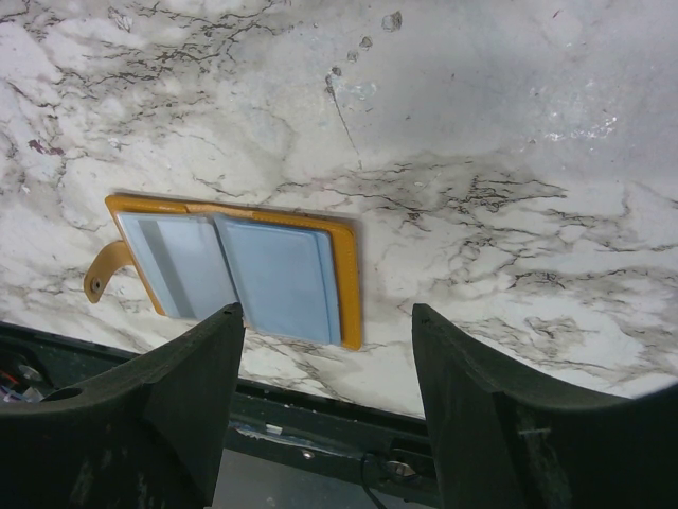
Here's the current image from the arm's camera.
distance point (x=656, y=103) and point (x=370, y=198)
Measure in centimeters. 11.9
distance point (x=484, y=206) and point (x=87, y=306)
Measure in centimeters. 34.1
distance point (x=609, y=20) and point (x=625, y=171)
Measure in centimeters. 5.8
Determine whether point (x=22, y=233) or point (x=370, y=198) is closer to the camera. point (x=370, y=198)
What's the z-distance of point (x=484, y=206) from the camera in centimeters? 19.2
